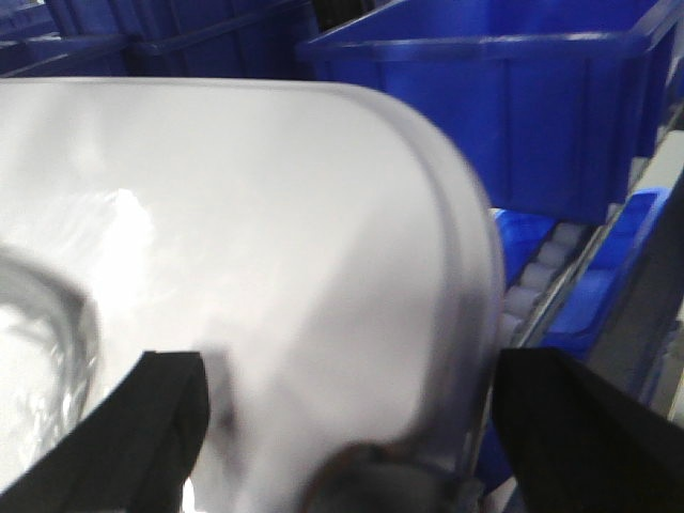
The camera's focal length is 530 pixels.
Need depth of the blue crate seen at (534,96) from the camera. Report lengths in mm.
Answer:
430 mm or so.
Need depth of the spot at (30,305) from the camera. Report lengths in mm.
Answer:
173 mm or so.
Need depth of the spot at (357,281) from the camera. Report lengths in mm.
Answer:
123 mm or so.
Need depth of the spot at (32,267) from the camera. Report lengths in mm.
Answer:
180 mm or so.
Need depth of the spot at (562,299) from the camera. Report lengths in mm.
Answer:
437 mm or so.
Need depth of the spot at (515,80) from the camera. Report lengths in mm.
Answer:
432 mm or so.
